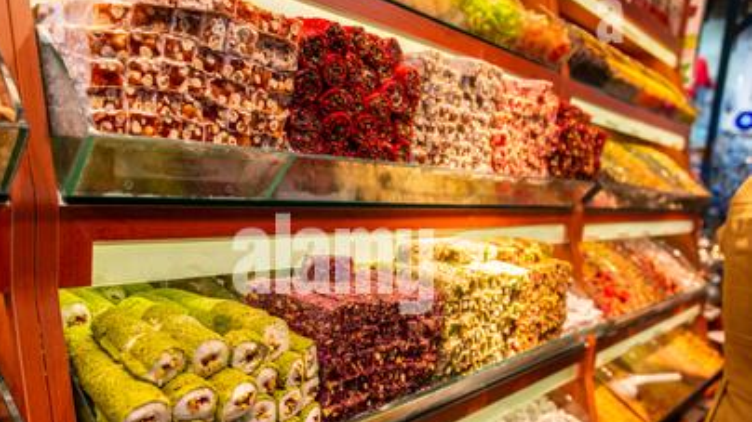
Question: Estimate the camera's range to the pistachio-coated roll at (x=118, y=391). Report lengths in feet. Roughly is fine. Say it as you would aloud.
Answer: Four feet

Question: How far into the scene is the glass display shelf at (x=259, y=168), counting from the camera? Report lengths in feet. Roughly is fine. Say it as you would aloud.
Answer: Four feet

